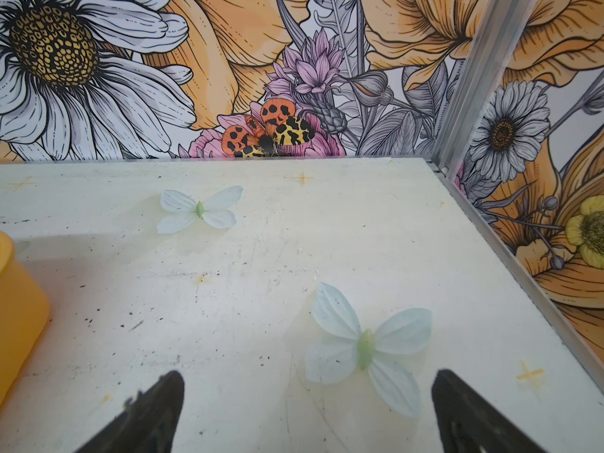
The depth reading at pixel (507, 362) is 18.7 centimetres.
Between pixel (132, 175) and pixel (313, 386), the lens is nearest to pixel (313, 386).
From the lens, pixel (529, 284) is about 24.2 centimetres away.
